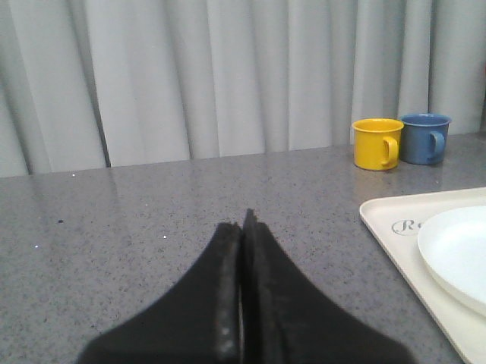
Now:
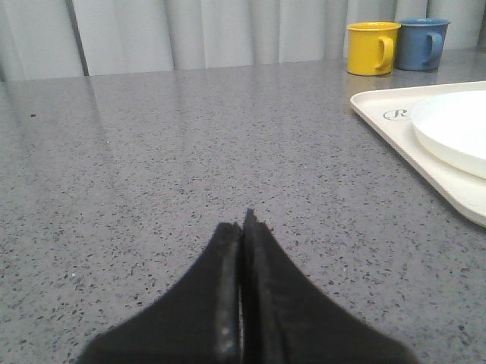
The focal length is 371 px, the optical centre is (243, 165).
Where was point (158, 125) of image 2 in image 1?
[177, 235]
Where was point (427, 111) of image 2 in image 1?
[433, 232]
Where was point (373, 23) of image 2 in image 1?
[378, 120]
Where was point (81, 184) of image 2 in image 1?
[107, 318]
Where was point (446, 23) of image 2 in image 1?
[446, 123]
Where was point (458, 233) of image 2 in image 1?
out of view
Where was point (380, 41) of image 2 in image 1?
[385, 141]
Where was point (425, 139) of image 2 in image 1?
[432, 273]
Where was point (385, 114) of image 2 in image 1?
[393, 227]
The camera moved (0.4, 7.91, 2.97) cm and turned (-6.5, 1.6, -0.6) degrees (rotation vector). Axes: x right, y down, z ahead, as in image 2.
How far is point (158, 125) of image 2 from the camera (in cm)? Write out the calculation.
Match in image 1: (177, 235)
Lens distortion: small
With the camera's turn undone = (177, 235) rotated by (6.5, -1.6, 0.6) degrees = (167, 192)
Parallax in y = 192 - 125 = 67 px
Pixels from centre = 192 - 165 = 27 px
Depth = (focal length · move down - pixels from centre · move ahead) / parallax = (371 · 7.91 - 27 · 2.97) / 67 = (2934.61 - 80.19) / 67 = 2854.42 / 67 = 42.6 cm
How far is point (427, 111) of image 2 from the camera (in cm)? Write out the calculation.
Match in image 1: (433, 232)
Lens distortion: small
With the camera's turn undone = (433, 232) rotated by (6.5, -1.6, 0.6) degrees = (417, 190)
Parallax in y = 190 - 111 = 79 px
Pixels from centre = 190 - 165 = 25 px
Depth = (focal length · move down - pixels from centre · move ahead) / parallax = (371 · 7.91 - 25 · 2.97) / 79 = (2934.61 - 74.25) / 79 = 2860.36 / 79 = 36.2 cm
